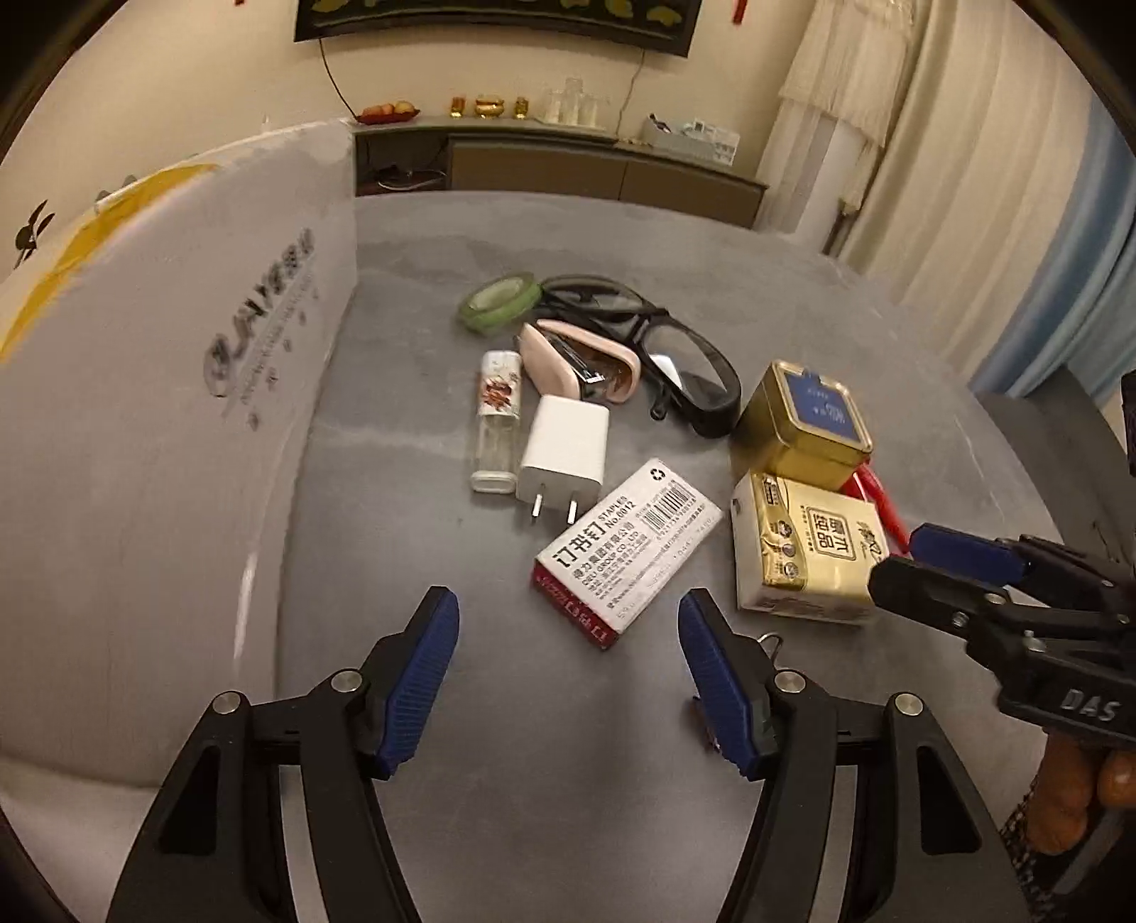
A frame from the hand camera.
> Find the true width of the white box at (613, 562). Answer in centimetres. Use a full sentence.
Edge to edge, the white box at (613, 562) spans 3.7 centimetres.
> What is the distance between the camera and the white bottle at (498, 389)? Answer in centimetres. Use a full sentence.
Seen from the camera, the white bottle at (498, 389) lies at a depth of 19.6 centimetres.
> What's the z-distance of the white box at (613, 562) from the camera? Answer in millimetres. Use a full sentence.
From the lens, the white box at (613, 562) is about 146 millimetres away.
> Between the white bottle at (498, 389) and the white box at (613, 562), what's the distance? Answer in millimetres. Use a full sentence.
Measured in 3D, the distance from the white bottle at (498, 389) to the white box at (613, 562) is 98 millimetres.
